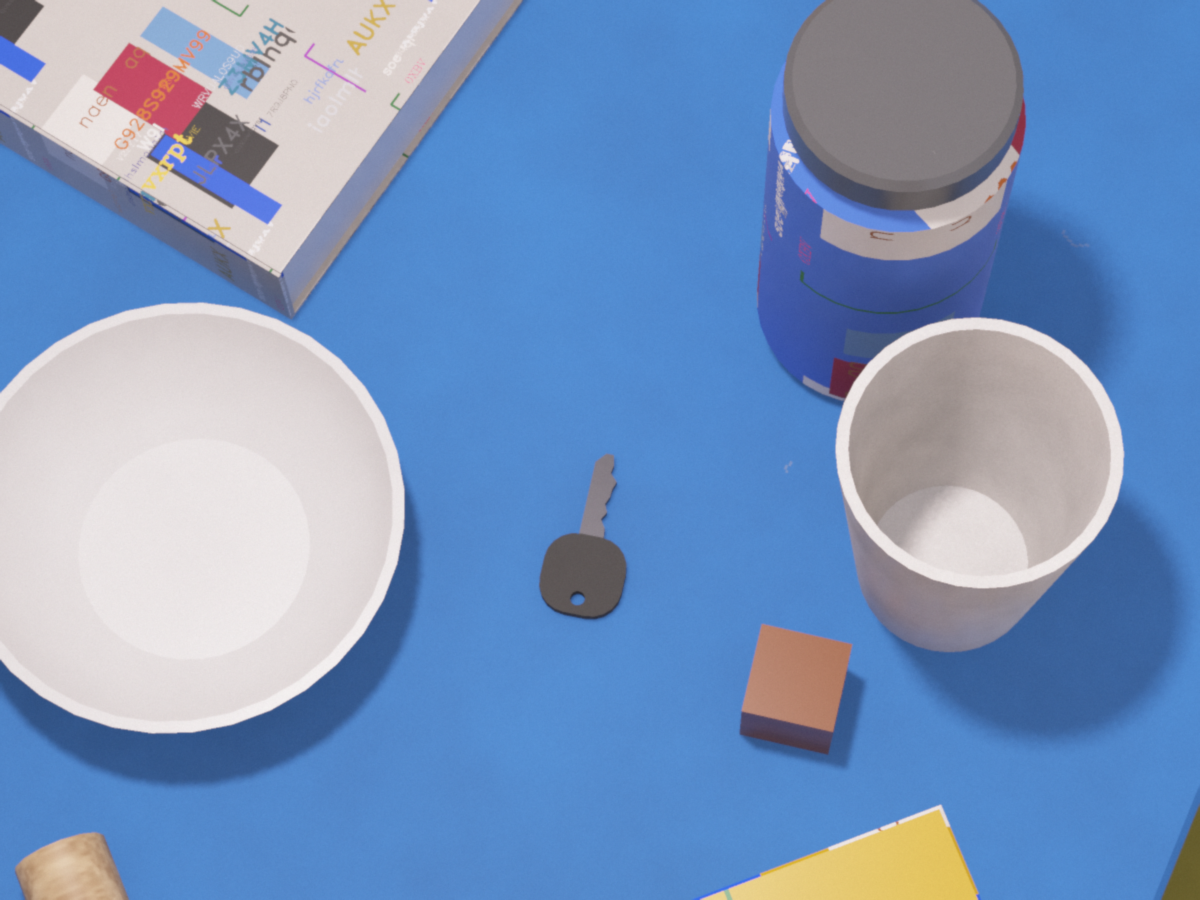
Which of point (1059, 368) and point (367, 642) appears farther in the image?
point (367, 642)

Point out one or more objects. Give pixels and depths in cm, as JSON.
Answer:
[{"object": "cube", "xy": [794, 689], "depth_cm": 82.6}, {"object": "jar", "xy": [884, 179], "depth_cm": 74.3}]

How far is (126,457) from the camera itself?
87.2cm

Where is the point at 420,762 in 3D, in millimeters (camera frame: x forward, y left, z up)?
(846, 48, -84)

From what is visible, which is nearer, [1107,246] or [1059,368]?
[1059,368]

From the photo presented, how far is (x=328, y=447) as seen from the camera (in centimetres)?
86.2

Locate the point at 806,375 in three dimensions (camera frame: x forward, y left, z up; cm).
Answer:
(86.8, -5.7, 2.1)

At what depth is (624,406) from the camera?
0.880 metres

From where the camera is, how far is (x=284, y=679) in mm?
832

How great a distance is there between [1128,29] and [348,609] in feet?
0.940

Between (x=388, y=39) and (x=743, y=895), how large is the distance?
0.316 meters

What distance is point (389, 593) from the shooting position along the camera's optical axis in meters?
0.863

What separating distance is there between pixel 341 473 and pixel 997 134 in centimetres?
21.6

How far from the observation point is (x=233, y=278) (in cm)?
88.9

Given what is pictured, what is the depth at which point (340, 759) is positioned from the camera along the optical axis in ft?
2.779

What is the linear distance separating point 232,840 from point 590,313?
7.05 inches

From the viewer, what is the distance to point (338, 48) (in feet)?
2.896
